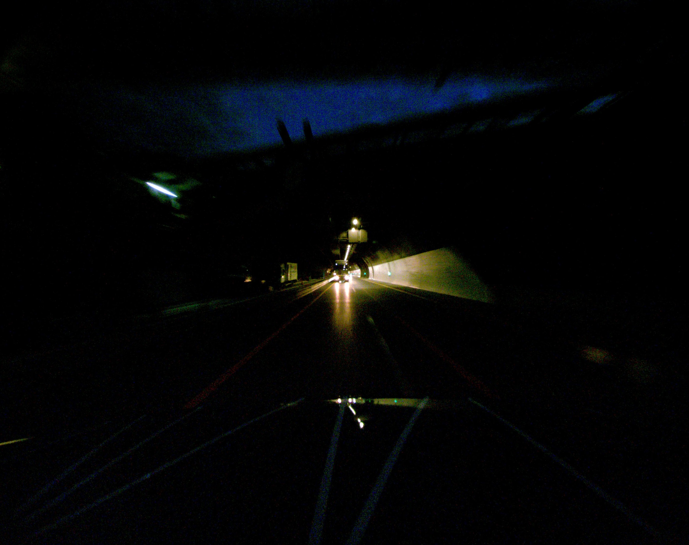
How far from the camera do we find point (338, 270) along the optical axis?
1755 inches

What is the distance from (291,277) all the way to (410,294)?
17.7 m

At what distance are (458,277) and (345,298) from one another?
265 inches

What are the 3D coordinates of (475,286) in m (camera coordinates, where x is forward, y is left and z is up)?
(11.86, -6.38, -0.57)

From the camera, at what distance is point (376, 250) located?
1476 inches

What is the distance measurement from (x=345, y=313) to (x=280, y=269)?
18.3 metres

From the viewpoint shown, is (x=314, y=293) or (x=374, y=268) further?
(x=374, y=268)

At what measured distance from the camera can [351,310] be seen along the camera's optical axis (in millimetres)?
10727

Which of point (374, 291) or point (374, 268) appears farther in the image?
point (374, 268)

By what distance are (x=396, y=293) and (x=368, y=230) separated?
13.1 m

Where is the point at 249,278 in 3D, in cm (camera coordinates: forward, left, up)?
(1832, 729, -25)

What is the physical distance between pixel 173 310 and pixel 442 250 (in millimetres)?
15647

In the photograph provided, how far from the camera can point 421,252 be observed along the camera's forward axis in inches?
770

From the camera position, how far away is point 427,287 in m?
18.8

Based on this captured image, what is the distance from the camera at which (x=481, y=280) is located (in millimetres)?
11390

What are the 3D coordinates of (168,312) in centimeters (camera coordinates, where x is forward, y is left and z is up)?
(1169, 858, -181)

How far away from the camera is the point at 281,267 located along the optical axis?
89.3ft

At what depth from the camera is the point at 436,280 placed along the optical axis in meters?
17.1

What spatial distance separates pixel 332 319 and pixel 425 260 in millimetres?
12716

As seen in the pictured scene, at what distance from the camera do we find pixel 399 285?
88.9ft
